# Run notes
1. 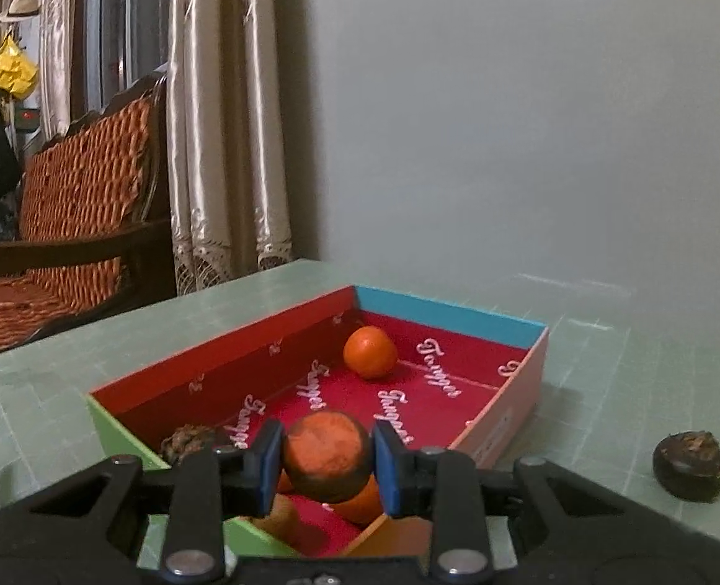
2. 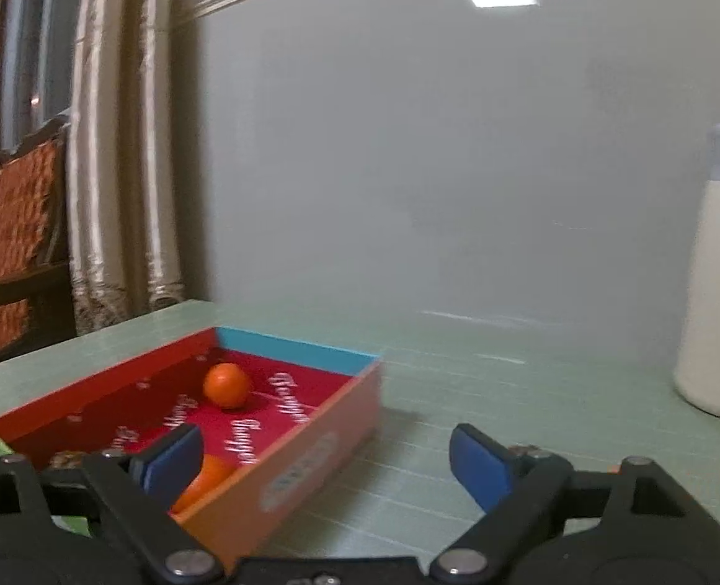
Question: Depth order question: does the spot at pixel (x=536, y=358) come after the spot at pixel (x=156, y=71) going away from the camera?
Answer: No.

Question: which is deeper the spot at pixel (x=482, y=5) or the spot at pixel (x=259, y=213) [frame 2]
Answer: spot at pixel (x=259, y=213)

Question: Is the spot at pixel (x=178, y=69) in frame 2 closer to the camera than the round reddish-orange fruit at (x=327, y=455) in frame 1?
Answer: No.

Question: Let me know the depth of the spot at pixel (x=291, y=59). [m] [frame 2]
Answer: 0.627

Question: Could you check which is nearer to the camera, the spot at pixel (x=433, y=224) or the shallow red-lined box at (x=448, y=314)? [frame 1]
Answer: shallow red-lined box at (x=448, y=314)

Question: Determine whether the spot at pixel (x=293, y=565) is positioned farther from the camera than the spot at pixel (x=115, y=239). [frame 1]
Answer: No.

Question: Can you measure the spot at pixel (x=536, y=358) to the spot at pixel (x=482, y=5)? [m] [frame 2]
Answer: 0.427

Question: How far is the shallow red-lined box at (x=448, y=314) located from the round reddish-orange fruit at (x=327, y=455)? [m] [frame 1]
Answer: 0.235

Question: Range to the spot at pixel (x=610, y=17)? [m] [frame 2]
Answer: 0.407

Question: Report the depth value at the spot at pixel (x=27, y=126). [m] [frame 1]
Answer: 1.848

